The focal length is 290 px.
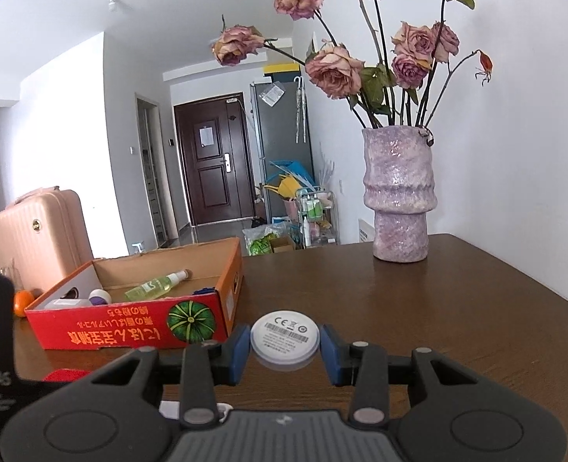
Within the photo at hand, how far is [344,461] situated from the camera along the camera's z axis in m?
0.039

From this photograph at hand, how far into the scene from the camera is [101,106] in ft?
7.385

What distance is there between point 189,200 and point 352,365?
16.226 ft

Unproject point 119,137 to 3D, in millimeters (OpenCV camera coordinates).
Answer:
(-1739, -1043, 2624)

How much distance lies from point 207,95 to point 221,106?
321 mm

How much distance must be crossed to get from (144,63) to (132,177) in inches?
69.40

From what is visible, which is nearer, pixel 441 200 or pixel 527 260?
pixel 527 260

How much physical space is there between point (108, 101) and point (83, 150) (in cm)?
56.1

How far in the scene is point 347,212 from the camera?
175.8cm

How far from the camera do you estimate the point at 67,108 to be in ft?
7.224

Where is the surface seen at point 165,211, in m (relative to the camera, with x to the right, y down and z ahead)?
(-1.694, -0.310, 3.928)

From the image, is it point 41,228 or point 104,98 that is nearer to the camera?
point 41,228

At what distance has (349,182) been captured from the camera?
162.6 cm

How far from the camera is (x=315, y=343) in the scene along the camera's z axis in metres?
0.123

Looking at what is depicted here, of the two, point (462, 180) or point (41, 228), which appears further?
point (462, 180)

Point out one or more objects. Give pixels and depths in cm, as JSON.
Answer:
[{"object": "small white round disc", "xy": [284, 342], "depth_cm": 12.6}]

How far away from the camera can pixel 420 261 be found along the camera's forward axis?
485 mm

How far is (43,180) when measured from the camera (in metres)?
2.349
